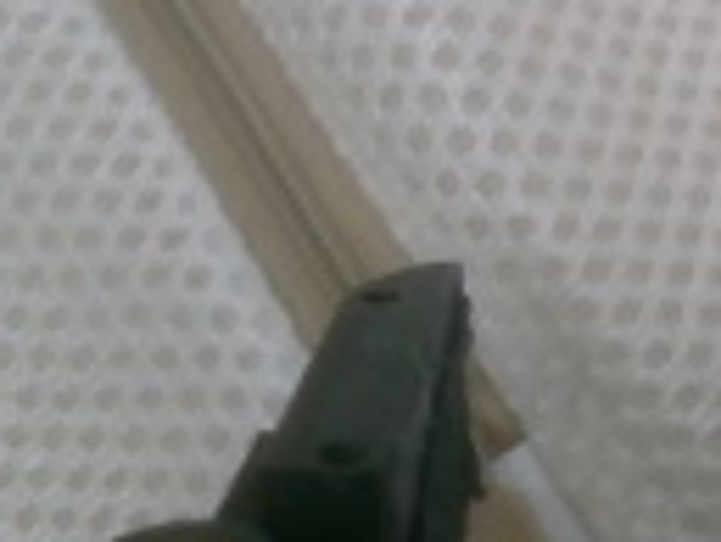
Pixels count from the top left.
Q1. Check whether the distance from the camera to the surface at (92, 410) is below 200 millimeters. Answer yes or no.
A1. yes

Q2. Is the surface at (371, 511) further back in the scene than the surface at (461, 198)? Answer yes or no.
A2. no

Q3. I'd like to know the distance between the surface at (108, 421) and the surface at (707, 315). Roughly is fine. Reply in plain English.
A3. The real-world distance between the surface at (108, 421) and the surface at (707, 315) is approximately 58 millimeters.

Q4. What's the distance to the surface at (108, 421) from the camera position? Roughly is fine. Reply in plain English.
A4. The estimated depth of the surface at (108, 421) from the camera is 122 millimeters.

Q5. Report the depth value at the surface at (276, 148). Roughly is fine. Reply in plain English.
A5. Measured from the camera, the surface at (276, 148) is 143 millimeters away.

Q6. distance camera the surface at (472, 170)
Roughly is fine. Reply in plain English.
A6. The surface at (472, 170) lies at roughly 118 millimeters from the camera.

